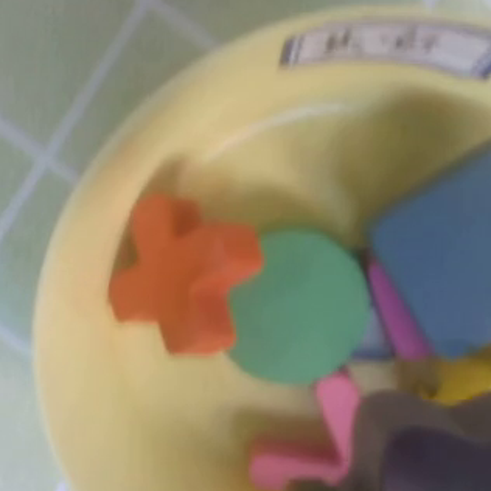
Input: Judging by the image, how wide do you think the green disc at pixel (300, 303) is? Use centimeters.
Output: roughly 3.1cm
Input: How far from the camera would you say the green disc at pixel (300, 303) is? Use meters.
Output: roughly 0.210m
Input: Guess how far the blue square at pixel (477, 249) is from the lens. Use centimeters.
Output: roughly 19.3cm
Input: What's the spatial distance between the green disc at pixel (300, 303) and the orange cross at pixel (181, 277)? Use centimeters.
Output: roughly 2.8cm
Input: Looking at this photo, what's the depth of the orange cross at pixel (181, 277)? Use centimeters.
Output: roughly 20.4cm
